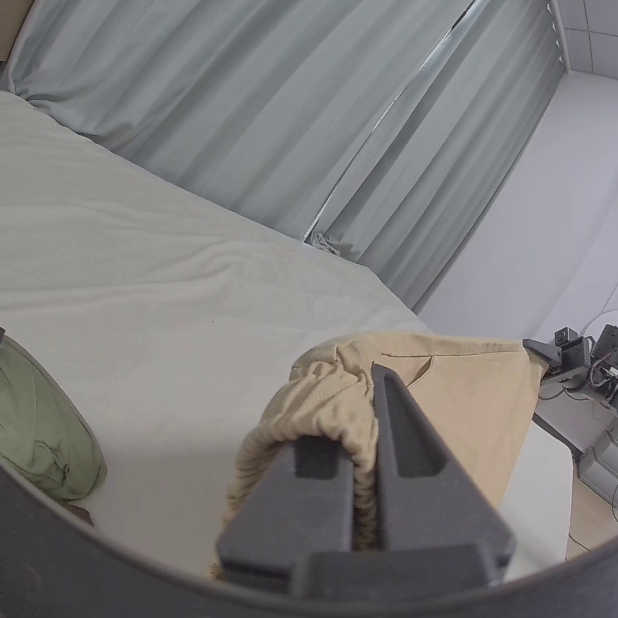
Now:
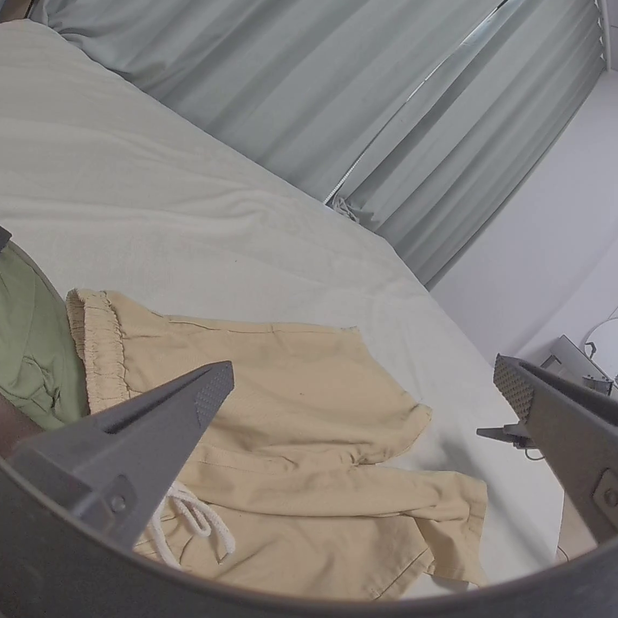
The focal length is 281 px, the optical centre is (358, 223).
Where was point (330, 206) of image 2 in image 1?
[308, 242]
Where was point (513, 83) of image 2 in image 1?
[475, 99]
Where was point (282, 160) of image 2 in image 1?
[255, 204]
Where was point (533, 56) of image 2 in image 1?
[492, 70]
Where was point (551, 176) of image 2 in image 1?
[525, 182]
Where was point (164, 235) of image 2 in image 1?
[143, 307]
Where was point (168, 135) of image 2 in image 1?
[140, 197]
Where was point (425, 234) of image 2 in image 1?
[408, 257]
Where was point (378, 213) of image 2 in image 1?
[358, 243]
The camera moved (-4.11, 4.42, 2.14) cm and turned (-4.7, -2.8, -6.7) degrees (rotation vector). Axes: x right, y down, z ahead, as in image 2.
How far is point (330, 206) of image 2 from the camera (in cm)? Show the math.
Same point in image 1: (308, 242)
Lens distortion: small
With the camera's turn undone = (308, 242) rotated by (4.7, 2.8, 6.7) degrees = (322, 214)
Shift in x = 322 - 330 = -8 px, too small to triangulate
Estimated depth ≈ 143.9 cm
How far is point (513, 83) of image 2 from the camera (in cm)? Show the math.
Same point in image 1: (475, 99)
Lens distortion: too large to triangulate
Estimated depth ≈ 147.6 cm
